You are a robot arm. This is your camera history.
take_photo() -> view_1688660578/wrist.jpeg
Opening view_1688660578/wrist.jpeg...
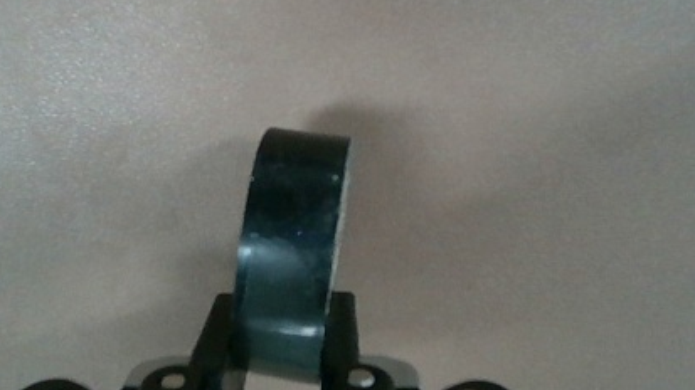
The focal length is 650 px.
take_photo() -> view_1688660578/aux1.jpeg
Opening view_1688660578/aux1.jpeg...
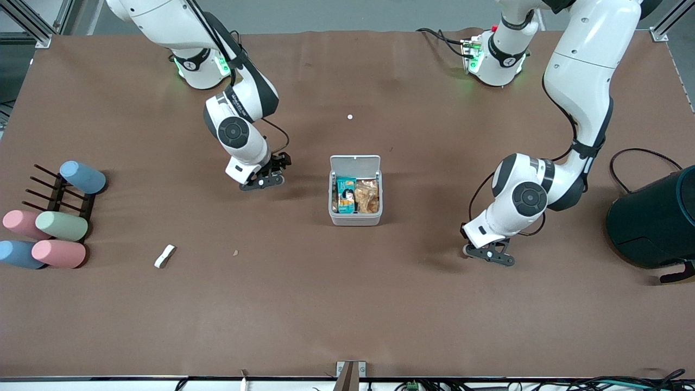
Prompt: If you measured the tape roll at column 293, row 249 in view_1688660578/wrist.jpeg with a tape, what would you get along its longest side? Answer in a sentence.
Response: At full length, the tape roll at column 293, row 249 in view_1688660578/wrist.jpeg measures close to 5.0 cm.

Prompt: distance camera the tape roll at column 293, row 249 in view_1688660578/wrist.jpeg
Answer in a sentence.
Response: The camera depth at the tape roll at column 293, row 249 in view_1688660578/wrist.jpeg is 12.8 cm.

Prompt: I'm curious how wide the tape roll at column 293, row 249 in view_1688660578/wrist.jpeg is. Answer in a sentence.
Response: Width-wise, the tape roll at column 293, row 249 in view_1688660578/wrist.jpeg comes in at 2.0 cm.

